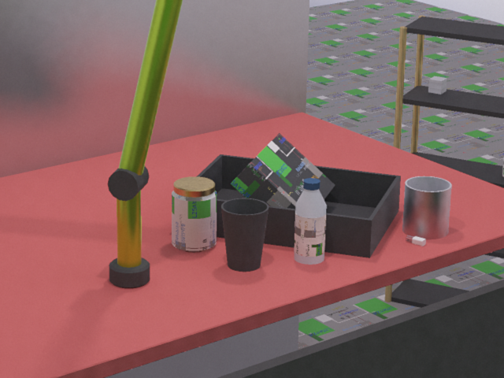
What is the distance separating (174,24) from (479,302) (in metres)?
0.66

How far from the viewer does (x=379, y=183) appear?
2.85 meters

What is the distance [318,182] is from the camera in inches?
101.10

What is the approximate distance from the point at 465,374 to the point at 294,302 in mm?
354

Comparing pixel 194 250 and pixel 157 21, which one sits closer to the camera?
pixel 157 21

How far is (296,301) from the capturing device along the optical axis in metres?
2.45

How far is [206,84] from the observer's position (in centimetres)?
328.0

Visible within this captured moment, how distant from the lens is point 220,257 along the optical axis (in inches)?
103.21

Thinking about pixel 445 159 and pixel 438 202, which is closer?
pixel 438 202

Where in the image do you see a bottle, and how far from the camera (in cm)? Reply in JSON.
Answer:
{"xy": [310, 224], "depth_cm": 257.4}

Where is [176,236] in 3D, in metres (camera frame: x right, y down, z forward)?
(-0.141, 0.088, 2.642)

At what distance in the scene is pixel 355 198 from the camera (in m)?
2.88

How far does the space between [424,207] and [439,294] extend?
1958mm

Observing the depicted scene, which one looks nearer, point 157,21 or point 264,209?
point 157,21

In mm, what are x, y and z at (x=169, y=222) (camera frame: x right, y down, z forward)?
(-161, 65, 2783)

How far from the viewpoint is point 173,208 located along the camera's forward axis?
263.0 centimetres

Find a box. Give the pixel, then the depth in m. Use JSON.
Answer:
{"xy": [279, 175], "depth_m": 2.725}

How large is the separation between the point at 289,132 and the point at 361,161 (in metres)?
0.25

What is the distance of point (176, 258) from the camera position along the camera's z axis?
8.576ft
